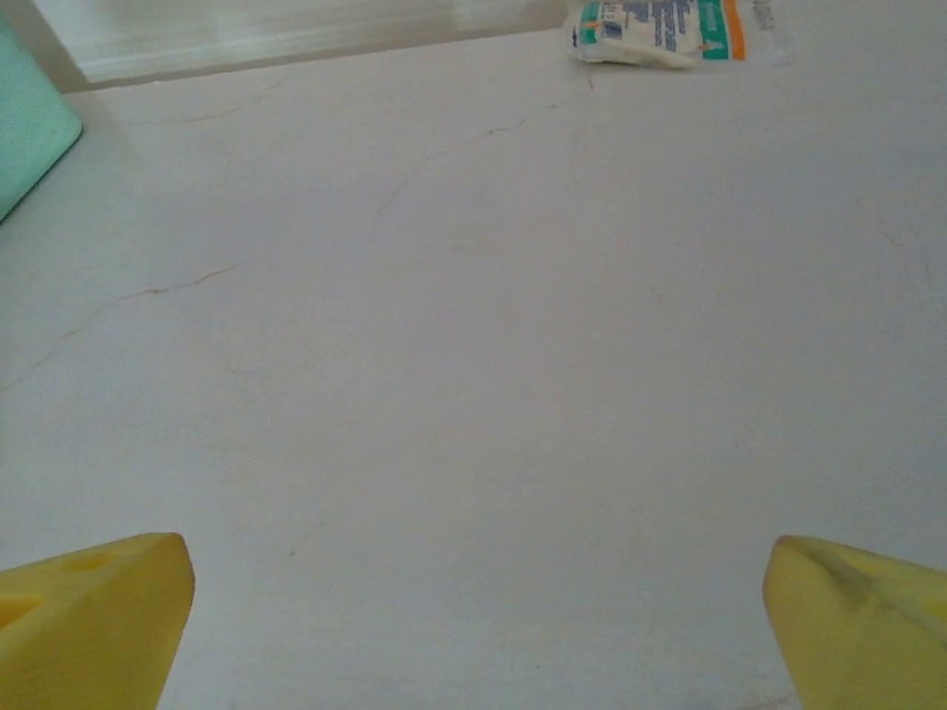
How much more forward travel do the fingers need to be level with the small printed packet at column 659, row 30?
The along-axis distance from the fingertips to the small printed packet at column 659, row 30 works out to 12.4 in.
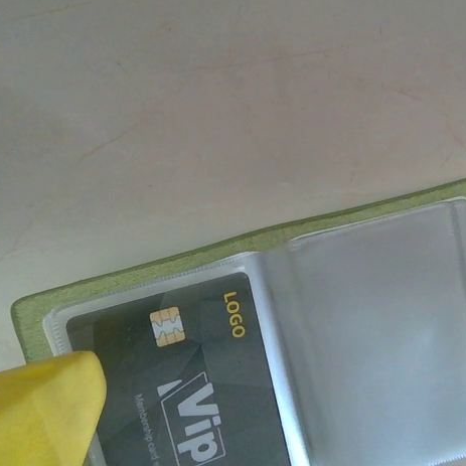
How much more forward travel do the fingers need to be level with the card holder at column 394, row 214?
The along-axis distance from the fingertips to the card holder at column 394, row 214 works out to 2.4 in.
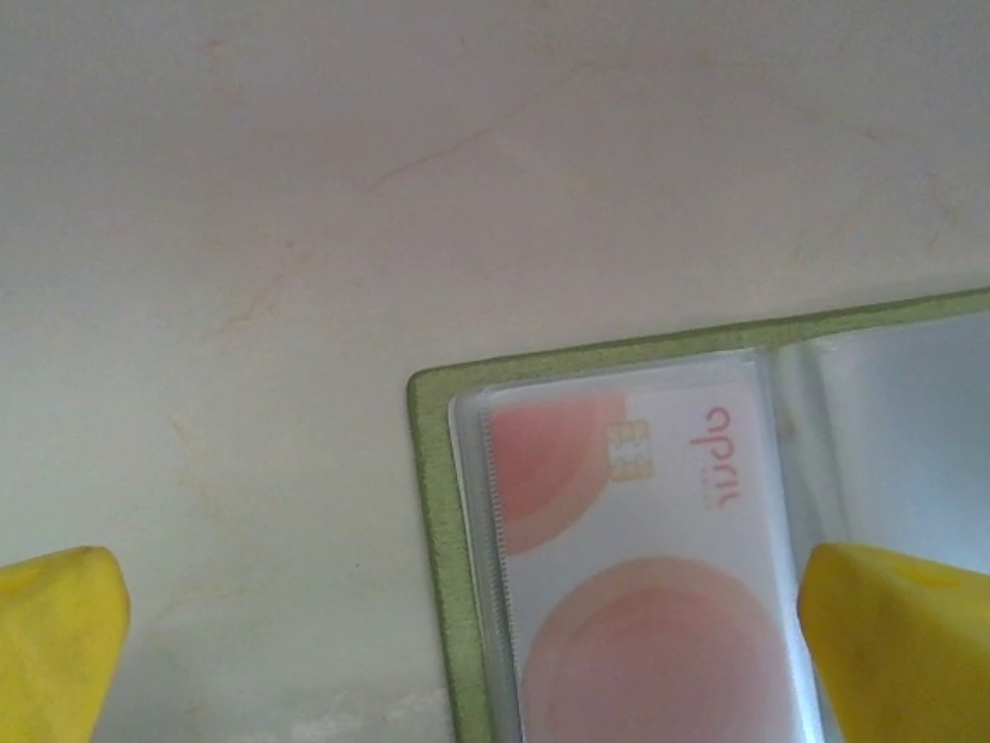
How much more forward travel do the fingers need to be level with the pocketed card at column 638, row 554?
The along-axis distance from the fingertips to the pocketed card at column 638, row 554 works out to 1.2 in.
